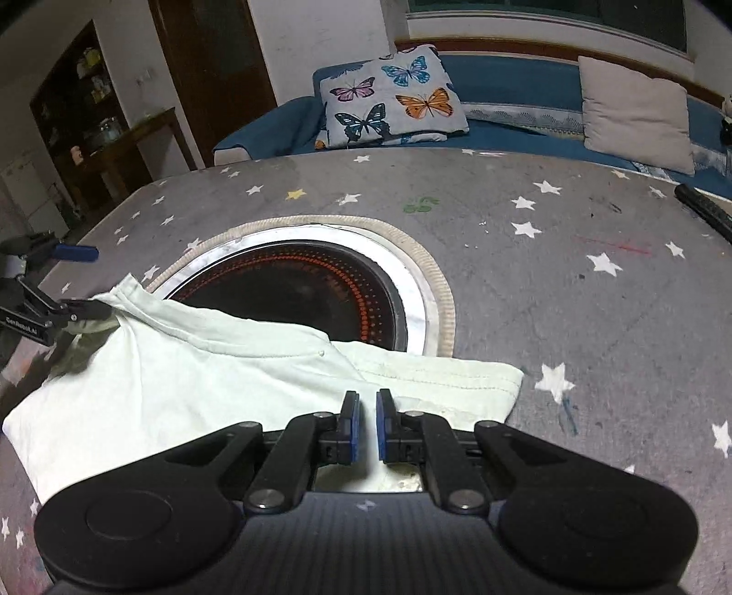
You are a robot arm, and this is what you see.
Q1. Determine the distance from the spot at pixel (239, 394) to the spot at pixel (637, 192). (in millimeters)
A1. 434

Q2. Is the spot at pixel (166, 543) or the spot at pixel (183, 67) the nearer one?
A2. spot at pixel (166, 543)

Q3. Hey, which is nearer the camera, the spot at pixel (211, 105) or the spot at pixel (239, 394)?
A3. spot at pixel (239, 394)

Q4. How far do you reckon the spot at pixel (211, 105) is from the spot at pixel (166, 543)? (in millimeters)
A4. 2876

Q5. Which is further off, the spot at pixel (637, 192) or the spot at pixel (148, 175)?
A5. spot at pixel (148, 175)

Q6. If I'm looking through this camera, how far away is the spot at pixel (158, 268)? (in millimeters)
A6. 326

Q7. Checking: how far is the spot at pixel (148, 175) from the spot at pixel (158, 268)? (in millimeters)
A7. 3348

